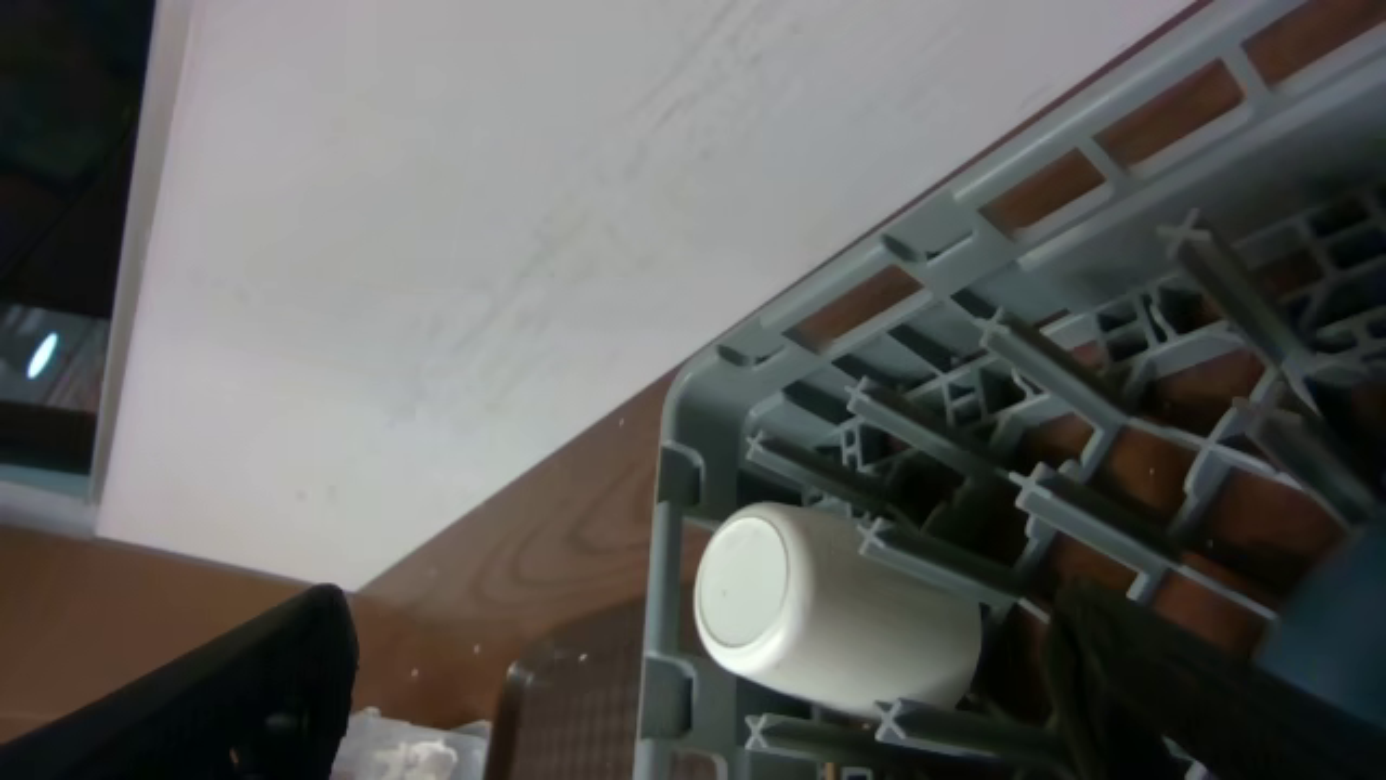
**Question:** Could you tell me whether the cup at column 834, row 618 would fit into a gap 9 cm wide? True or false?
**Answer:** True

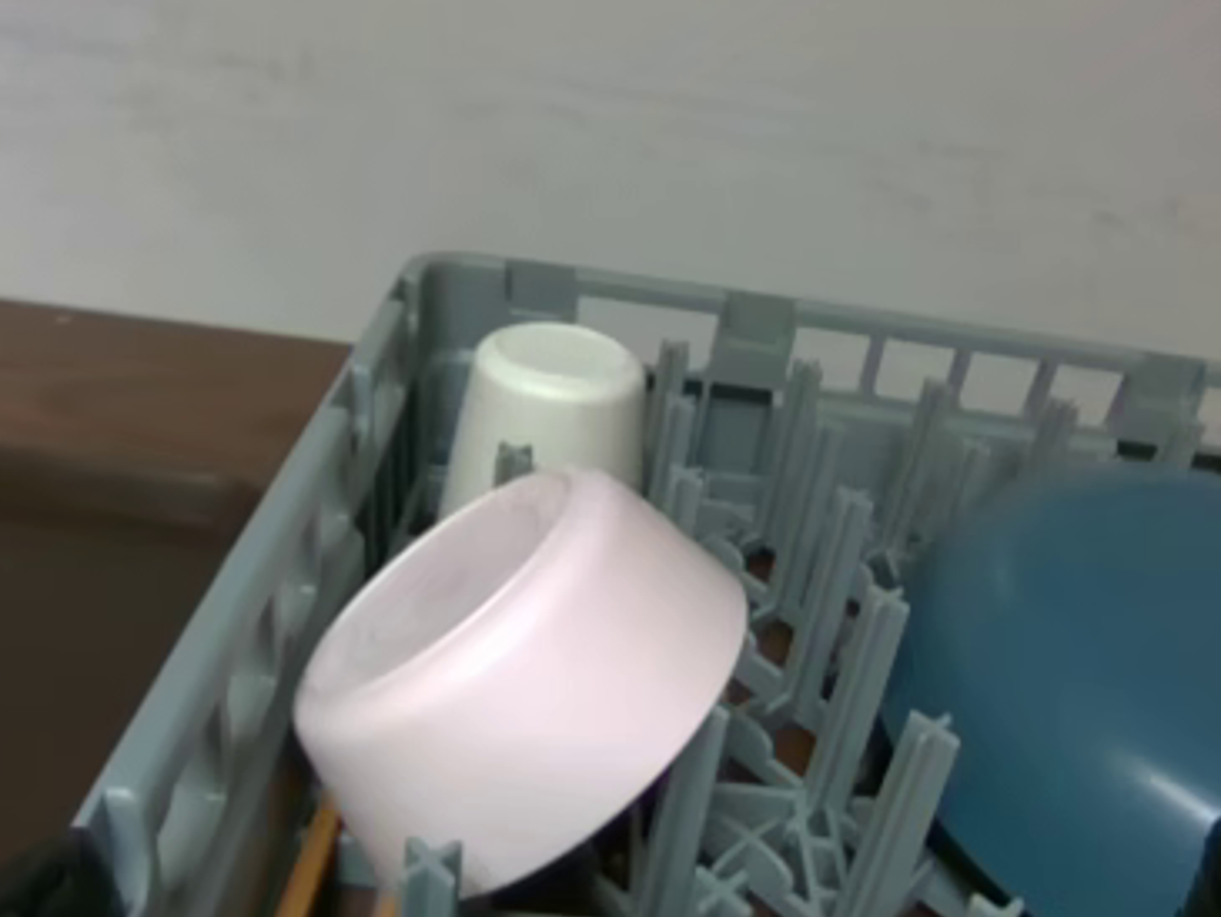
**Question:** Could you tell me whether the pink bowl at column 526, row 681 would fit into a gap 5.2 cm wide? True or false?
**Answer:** False

